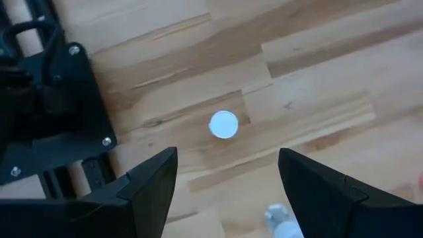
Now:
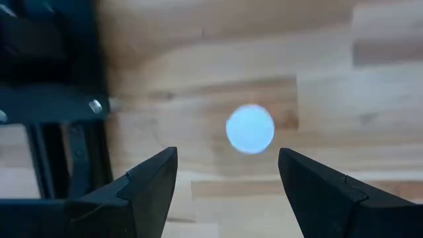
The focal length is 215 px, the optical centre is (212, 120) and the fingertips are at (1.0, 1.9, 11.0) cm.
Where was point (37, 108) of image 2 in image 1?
[52, 156]
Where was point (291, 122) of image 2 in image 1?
[245, 120]
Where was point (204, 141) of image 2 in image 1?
[191, 148]
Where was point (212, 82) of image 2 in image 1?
[187, 105]
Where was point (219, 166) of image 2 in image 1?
[207, 163]
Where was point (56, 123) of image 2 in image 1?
[65, 166]
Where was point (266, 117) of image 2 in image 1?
[232, 114]
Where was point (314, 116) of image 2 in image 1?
[258, 112]
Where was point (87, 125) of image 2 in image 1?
[98, 159]
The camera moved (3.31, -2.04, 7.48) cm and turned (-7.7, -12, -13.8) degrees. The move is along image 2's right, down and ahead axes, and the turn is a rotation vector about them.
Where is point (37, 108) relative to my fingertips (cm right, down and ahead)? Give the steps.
Same point in image 1: (52, 156)
Lens distortion: small
Corrected for the turn = (52, 156) rotated by (7.7, 12, 13.8) degrees = (113, 95)
Shift in x = 113 - 37 = 76 px
Pixels from centre = 113 - 212 = -99 px
Depth = (focal length × move right - pixels from centre × move ahead) / shift = (215 × 3.31 - (-99) × 7.48) / 76 = (711.65 - (-740.52)) / 76 = 1452.17 / 76 = 19.1 cm
Right of the camera ≈ -15.8 cm
Down from the camera ≈ -1.1 cm
From the fingertips = (right, down, depth) - fingertips = (-15.8, -1.1, 19.1) - (1.0, 1.9, 11.0) = (-16.8, -3.0, 8.1) cm
Between the fingers? no
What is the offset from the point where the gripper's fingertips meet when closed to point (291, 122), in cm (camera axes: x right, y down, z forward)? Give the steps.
Same point in image 1: (245, 120)
Lens distortion: small
Corrected for the turn = (245, 120) rotated by (7.7, 12, 13.8) degrees = (296, 104)
Shift in y = 104 - 122 = -18 px
Pixels from centre = 104 - 120 = -16 px
Depth = (focal length × move down - pixels from centre × move ahead) / shift = (215 × (-2.04) - (-16) × 7.48) / (-18) = (-438.6 - (-119.68)) / (-18) = -318.92 / (-18) = 17.7 cm
Right of the camera = (x - centre x) × depth / focal length = (291 - 212) × 17.7 / 215 = 6.5 cm
Down from the camera = (y - centre y) × depth / focal length = (122 - 120) × 17.7 / 215 = 0.2 cm
From the fingertips = (right, down, depth) - fingertips = (6.5, 0.2, 17.7) - (1.0, 1.9, 11.0) = (5.5, -1.7, 6.7) cm
Between the fingers? no
